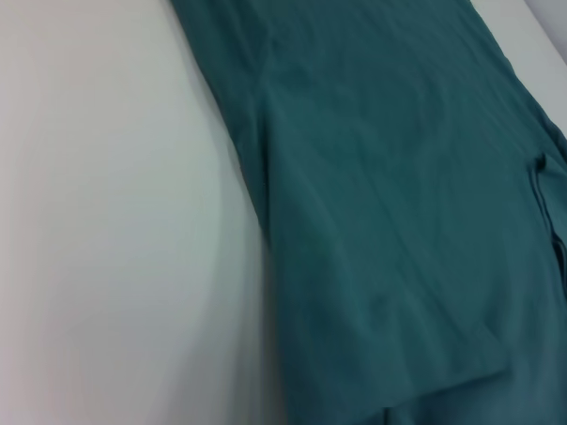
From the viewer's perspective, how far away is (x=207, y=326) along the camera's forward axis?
21.2cm

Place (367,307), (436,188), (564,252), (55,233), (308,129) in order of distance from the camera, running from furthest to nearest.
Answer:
(564,252), (436,188), (308,129), (367,307), (55,233)

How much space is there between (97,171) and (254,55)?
0.424ft

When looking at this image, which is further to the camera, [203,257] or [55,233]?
[203,257]

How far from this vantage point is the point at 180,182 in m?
0.242

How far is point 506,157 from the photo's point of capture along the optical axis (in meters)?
0.504

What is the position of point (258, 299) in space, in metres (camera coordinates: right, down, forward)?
(-0.010, 0.036, 0.235)

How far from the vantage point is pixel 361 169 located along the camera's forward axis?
0.330 metres

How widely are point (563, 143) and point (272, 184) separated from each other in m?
0.459

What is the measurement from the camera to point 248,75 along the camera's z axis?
0.977ft

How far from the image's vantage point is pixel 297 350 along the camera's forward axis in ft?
0.721

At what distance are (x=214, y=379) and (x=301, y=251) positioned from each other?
2.68 inches

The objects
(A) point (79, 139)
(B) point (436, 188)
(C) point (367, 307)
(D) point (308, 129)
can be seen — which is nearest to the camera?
(A) point (79, 139)

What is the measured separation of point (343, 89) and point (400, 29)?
0.573ft

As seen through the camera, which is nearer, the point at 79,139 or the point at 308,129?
the point at 79,139

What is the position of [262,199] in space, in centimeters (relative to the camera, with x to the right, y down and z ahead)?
(-1.0, -0.6, 26.3)

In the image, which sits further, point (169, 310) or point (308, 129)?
point (308, 129)

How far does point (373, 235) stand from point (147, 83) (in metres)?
0.135

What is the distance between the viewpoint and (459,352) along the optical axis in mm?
288

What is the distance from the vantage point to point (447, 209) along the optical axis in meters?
0.373

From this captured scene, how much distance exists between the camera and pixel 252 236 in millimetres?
252

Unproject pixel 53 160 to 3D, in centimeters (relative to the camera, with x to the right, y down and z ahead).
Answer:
(-8.3, -1.9, 20.7)

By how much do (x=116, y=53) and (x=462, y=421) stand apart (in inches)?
9.02
